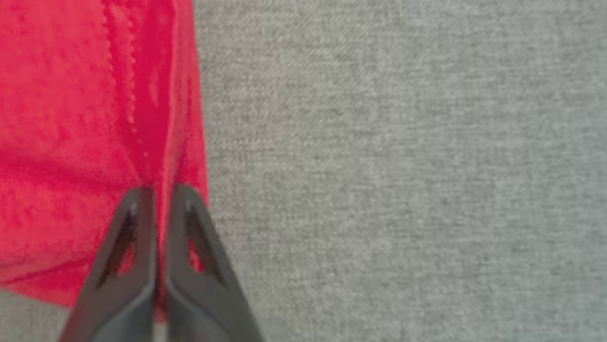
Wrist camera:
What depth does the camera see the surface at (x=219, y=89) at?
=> 0.125 m.
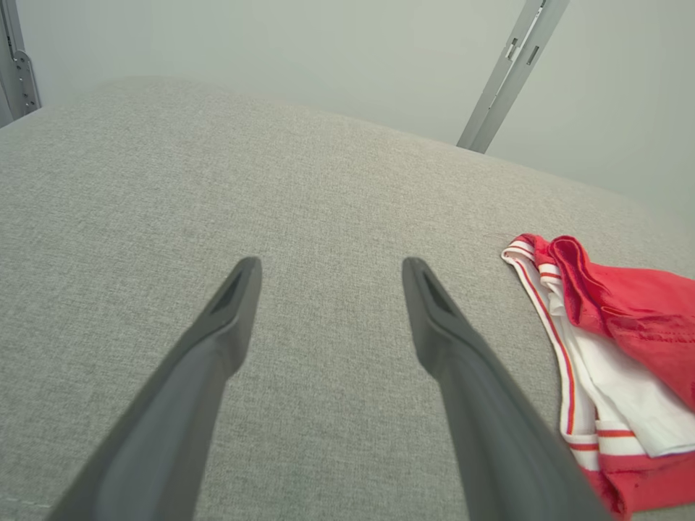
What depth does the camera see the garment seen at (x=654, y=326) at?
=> 0.234 m.
